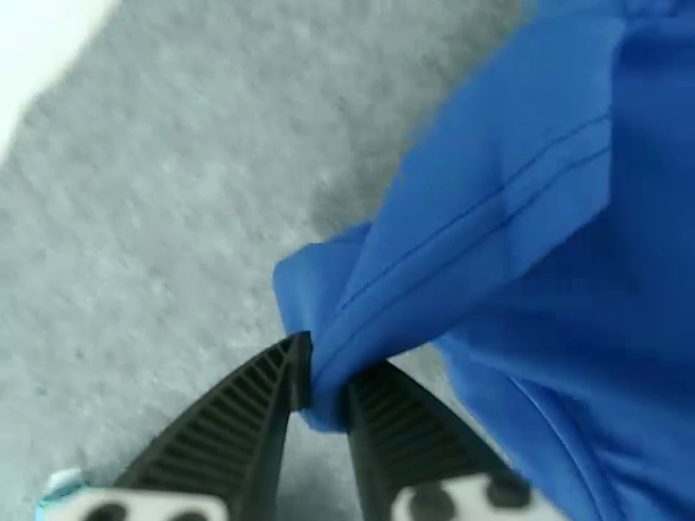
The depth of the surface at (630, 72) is 149 mm.
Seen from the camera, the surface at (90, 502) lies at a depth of 72 mm.
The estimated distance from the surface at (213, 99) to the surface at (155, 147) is 39 mm.
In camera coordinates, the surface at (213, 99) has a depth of 227 mm.
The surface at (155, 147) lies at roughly 239 mm from the camera.
